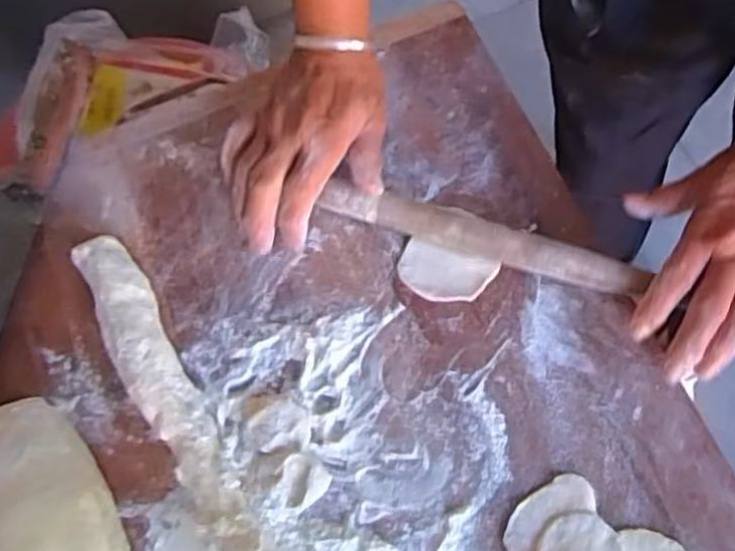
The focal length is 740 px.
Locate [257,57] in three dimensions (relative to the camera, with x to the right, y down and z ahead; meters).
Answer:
(-0.102, -0.210, 0.747)

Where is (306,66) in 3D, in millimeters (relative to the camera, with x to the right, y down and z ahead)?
(-37, -137, 502)

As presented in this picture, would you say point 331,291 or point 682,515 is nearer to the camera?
point 682,515

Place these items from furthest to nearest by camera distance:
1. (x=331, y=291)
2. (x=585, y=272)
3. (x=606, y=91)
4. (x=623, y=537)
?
(x=606, y=91) → (x=331, y=291) → (x=585, y=272) → (x=623, y=537)

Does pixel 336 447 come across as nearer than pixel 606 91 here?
Yes

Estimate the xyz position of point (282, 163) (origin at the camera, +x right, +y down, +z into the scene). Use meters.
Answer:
(-0.052, -0.072, 0.494)

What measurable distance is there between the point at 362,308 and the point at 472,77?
0.196 metres

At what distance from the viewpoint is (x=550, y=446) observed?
1.453 ft

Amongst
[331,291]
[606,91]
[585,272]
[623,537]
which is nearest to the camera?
[623,537]

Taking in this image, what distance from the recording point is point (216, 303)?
1.683 ft

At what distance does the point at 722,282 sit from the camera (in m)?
0.418

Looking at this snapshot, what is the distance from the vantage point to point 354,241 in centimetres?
51.3

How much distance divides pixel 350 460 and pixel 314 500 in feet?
0.105

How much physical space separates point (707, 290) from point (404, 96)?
0.260 metres

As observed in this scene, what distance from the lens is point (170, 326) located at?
1.668 feet

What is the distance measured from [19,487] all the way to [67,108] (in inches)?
10.55

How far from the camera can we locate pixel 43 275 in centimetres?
53.2

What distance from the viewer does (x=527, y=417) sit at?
45.2 cm

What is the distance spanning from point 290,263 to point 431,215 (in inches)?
4.06

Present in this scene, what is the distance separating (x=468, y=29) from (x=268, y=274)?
0.243 meters

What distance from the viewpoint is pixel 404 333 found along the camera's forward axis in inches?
19.08

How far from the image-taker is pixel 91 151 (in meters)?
0.570

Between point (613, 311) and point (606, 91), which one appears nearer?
point (613, 311)
